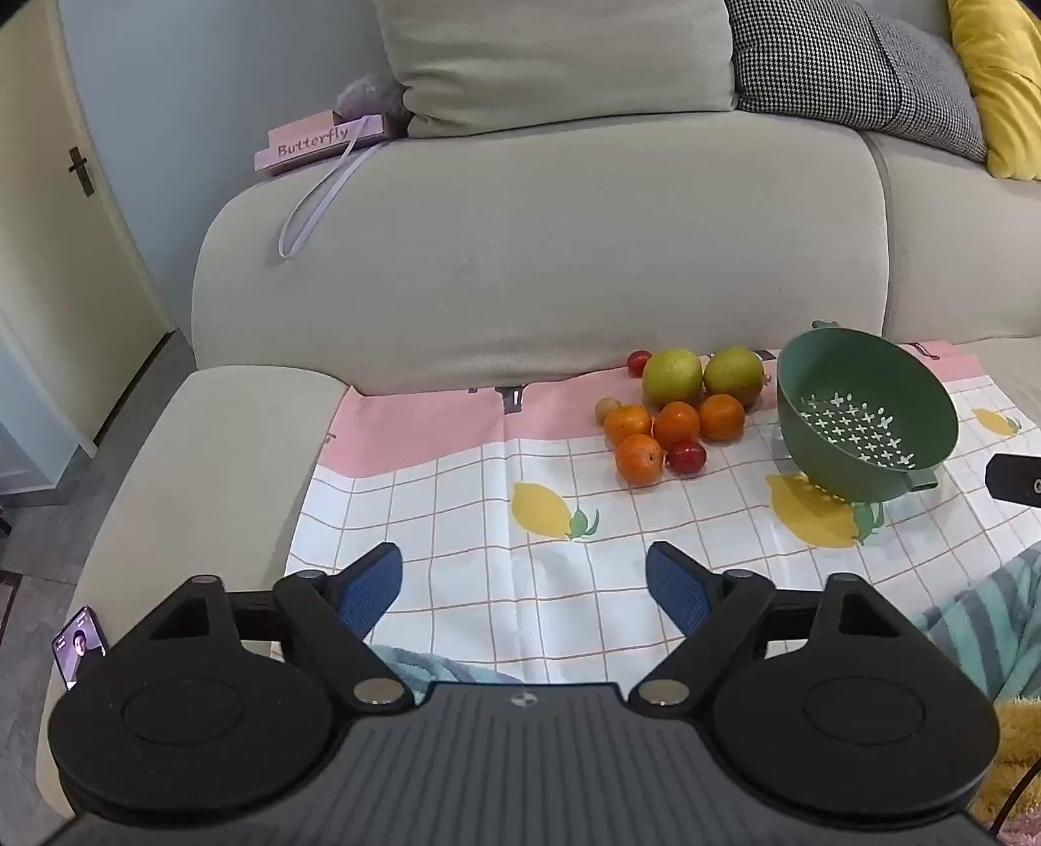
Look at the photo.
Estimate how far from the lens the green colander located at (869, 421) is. 43.6 centimeters
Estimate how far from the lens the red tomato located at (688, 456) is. 42.6 centimeters
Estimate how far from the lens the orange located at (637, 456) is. 41.9 centimeters
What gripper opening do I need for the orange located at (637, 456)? 4.3 centimeters
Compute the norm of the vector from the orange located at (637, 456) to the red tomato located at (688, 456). 5.0 centimeters
